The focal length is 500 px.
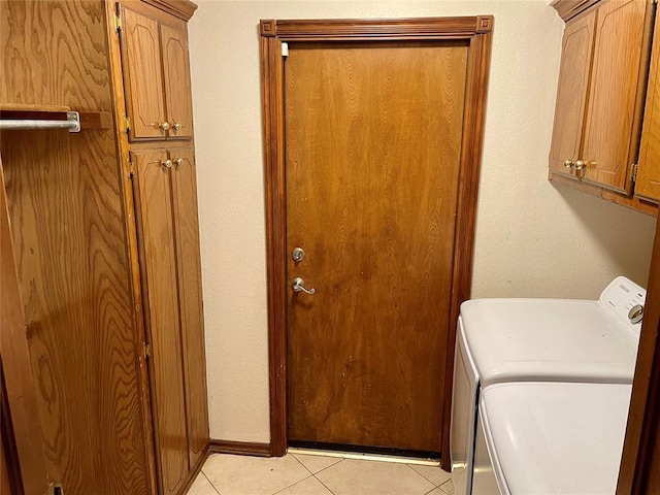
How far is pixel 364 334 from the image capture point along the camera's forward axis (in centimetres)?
238

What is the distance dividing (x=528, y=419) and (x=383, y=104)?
54.8 inches

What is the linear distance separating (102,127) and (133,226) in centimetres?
34

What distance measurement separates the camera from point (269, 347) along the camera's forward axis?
94.3 inches

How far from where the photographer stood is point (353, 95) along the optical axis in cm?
214

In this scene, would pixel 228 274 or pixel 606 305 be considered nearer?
pixel 606 305

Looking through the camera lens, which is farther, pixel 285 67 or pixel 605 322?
pixel 285 67

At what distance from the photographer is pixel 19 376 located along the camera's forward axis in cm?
68

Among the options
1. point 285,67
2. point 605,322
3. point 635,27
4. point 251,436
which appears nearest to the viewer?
point 635,27

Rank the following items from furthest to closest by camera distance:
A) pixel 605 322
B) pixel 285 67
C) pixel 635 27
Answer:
1. pixel 285 67
2. pixel 605 322
3. pixel 635 27

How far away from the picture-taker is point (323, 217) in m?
2.27

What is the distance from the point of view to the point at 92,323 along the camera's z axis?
1729 millimetres

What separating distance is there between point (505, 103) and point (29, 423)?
76.8 inches

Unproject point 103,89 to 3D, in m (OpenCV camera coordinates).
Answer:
(-0.70, -0.49, 1.54)

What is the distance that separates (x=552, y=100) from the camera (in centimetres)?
203

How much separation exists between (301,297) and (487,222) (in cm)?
91

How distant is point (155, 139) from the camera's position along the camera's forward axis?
5.95 feet

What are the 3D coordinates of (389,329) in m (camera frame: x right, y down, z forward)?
(0.28, 0.39, 2.36)

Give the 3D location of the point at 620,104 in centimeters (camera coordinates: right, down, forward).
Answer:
(83, -41, 144)

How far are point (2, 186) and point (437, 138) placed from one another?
5.85ft

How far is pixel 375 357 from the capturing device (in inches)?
94.7

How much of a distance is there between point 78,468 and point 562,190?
2156 mm

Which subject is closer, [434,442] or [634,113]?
[634,113]
